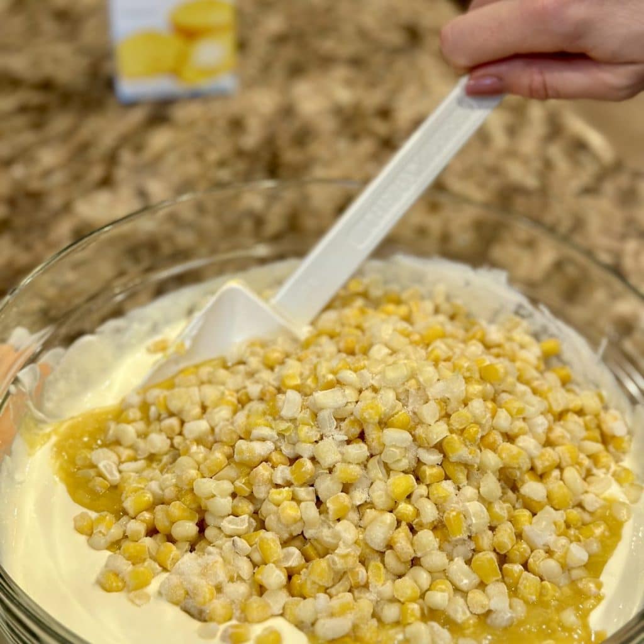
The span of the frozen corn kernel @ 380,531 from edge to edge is 8 millimetres.
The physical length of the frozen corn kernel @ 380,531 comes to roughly 13 millimetres.
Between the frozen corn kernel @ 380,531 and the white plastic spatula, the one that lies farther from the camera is the white plastic spatula.
